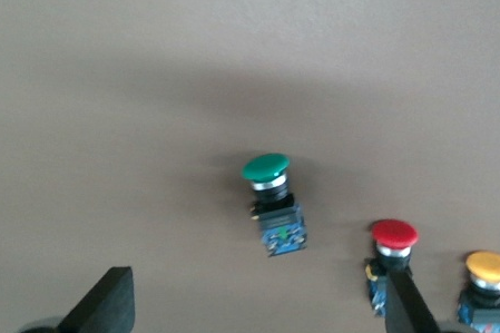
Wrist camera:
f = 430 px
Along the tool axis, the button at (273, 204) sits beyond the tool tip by 18.8 cm.
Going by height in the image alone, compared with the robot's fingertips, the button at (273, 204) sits higher.
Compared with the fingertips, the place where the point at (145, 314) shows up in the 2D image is lower.
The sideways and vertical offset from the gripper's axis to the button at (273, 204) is 0.3 cm left and 2.8 cm down.
